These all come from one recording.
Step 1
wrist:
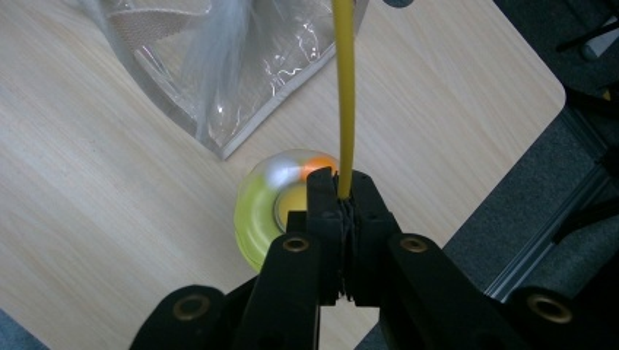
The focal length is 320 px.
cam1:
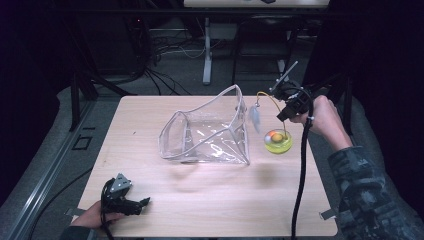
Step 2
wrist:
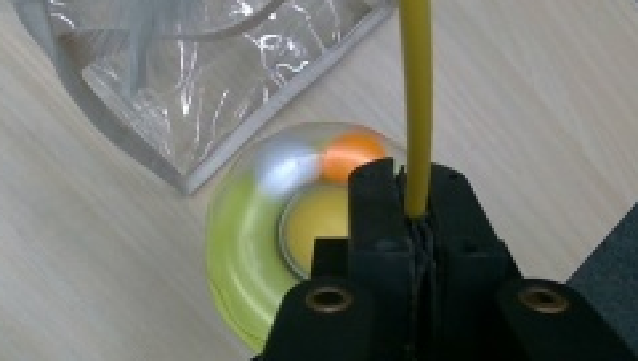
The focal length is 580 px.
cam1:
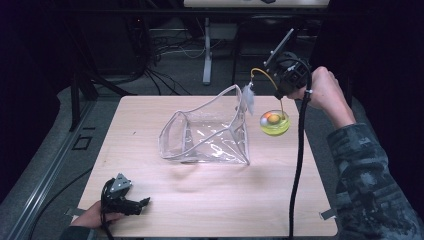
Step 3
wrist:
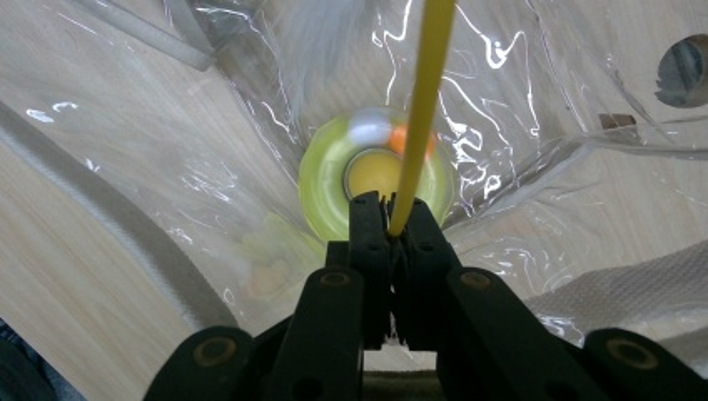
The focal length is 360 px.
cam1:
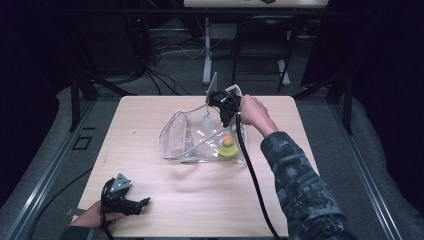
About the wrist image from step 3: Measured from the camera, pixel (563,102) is 9.8 inches away.
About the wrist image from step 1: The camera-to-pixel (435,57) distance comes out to 14.3 inches.
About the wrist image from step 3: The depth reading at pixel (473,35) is 9.3 inches.
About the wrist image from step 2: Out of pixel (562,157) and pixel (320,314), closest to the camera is pixel (320,314).
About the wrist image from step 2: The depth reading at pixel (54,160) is 14.9 inches.
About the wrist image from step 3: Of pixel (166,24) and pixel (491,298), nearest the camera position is pixel (491,298).
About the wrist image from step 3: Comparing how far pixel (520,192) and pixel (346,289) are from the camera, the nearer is pixel (346,289).
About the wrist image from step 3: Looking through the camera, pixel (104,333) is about 10.9 inches away.
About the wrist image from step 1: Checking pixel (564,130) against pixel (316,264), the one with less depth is pixel (316,264).
